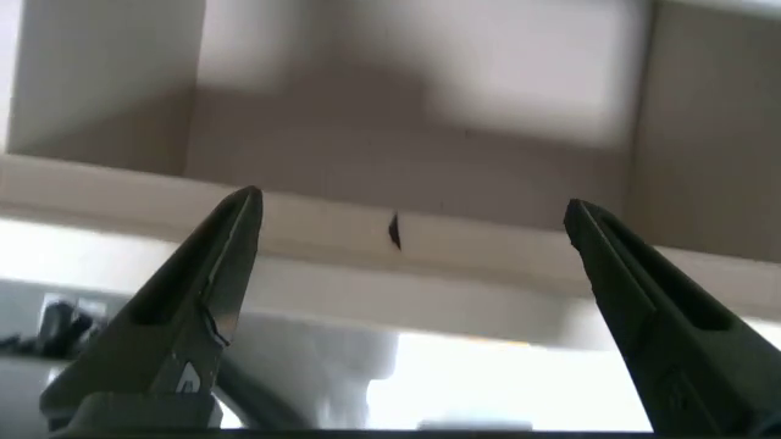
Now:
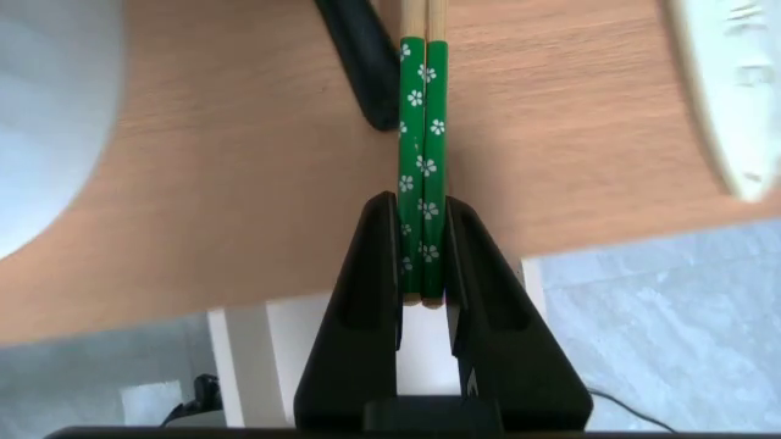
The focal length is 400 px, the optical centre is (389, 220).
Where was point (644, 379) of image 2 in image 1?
out of view
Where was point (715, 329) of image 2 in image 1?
out of view
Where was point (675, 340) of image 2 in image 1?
out of view
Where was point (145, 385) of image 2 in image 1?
out of view
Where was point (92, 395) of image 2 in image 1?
out of view
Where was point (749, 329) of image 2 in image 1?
out of view
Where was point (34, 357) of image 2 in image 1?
out of view
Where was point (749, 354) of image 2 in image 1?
out of view
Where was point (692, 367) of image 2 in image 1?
out of view
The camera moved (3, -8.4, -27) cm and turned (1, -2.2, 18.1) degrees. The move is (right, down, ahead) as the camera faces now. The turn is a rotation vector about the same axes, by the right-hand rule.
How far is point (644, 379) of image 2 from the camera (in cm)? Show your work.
In image 1: out of view, so can't triangulate
Depth ≈ 95.4 cm
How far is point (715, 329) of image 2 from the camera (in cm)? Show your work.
In image 1: out of view, so can't triangulate
Depth ≈ 94.4 cm
